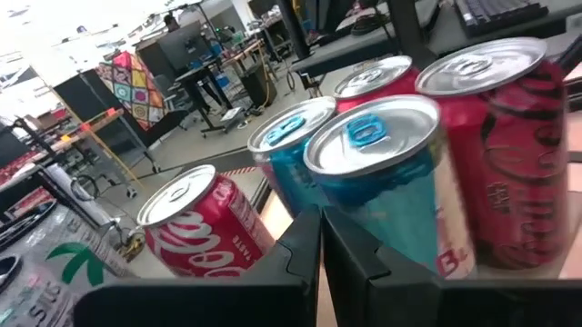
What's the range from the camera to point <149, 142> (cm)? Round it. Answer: Around 480 centimetres.
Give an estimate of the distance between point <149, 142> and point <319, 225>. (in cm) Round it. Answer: About 529 centimetres apart.
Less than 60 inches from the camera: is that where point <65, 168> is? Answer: No
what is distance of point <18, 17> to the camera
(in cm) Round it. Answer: 358 centimetres.
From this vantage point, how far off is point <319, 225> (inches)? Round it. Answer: Roughly 3 inches from the viewpoint.
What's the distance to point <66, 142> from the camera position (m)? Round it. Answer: It's roughly 3.17 metres from the lens.
